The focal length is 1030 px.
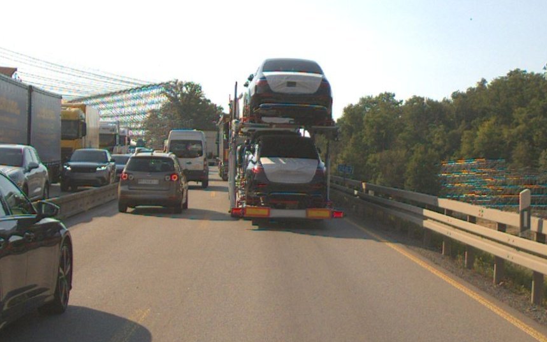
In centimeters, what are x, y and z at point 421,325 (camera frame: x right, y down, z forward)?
(138, 138, 963)

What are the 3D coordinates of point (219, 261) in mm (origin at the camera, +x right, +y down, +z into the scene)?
(-797, 1272, 15276)

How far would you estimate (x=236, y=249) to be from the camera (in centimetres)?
1716

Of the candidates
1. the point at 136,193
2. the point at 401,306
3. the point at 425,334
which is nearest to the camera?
the point at 425,334

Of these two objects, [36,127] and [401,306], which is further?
[36,127]

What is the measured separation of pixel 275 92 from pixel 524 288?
9.41m

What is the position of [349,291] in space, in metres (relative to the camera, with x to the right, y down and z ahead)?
(0.88, 1.33, 11.94)

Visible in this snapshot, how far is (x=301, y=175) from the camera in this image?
22542mm

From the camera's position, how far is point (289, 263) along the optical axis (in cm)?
1507

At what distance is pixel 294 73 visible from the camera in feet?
73.7

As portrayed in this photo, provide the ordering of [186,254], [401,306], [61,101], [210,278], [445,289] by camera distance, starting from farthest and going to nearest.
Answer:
1. [61,101]
2. [186,254]
3. [210,278]
4. [445,289]
5. [401,306]

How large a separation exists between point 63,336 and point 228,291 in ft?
10.4

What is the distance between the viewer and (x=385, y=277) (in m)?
13.5

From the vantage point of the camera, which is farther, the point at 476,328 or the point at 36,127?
the point at 36,127

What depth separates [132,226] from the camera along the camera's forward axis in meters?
21.8

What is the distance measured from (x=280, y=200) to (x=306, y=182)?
1.78 meters

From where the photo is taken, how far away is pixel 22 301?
31.2 feet

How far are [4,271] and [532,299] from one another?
708cm

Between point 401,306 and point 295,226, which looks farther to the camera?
point 295,226

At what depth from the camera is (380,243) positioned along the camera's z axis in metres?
19.2

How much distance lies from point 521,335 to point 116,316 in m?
3.82

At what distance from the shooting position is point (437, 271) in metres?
14.3

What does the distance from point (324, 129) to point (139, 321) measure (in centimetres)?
1773
